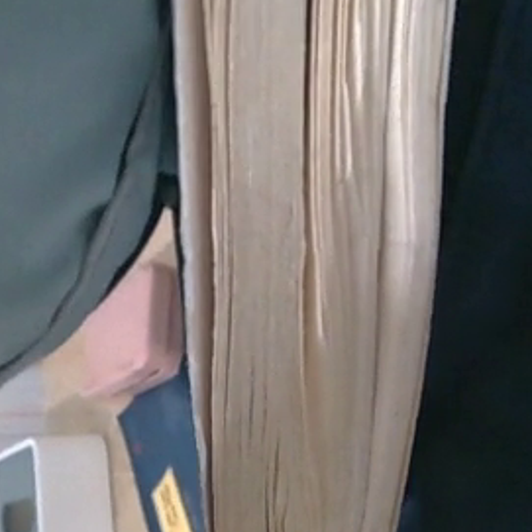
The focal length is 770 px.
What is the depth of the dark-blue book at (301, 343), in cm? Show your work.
Physical size ≈ 1.8 cm
Endpoints: (188, 342), (426, 346)
Size in pixels = √((426 − 188)² + (346 − 342)²) = 238 px
Distance from the camera = focal length × physical size ÷ size in pixels = 770 × 1.8 ÷ 238 = 5.8 cm
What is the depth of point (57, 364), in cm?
77.6
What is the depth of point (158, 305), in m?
0.47
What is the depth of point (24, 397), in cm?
83.9
